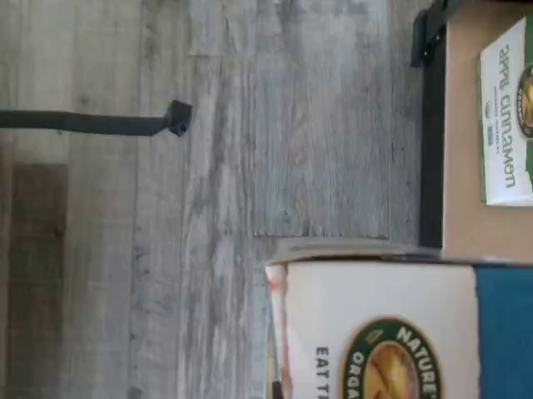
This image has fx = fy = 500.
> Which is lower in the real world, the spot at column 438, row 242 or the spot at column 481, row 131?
The spot at column 438, row 242
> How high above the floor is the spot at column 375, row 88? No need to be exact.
0 cm
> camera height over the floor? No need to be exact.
49 cm
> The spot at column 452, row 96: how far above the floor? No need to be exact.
8 cm
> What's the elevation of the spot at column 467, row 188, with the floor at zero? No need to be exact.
8 cm
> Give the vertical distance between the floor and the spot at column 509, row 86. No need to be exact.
14 cm
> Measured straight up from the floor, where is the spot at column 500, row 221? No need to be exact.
8 cm
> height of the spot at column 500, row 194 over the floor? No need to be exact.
11 cm
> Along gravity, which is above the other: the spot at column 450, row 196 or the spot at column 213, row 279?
The spot at column 450, row 196
